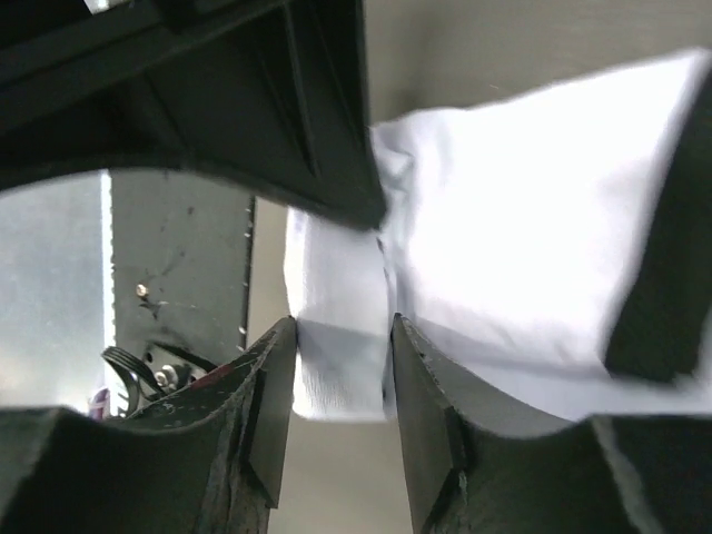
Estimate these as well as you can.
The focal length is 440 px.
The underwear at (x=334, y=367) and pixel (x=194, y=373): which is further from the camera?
pixel (x=194, y=373)
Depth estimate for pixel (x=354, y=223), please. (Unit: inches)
5.8 inches
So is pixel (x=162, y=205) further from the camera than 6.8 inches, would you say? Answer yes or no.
yes
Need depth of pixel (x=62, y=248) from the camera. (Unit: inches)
12.0 inches
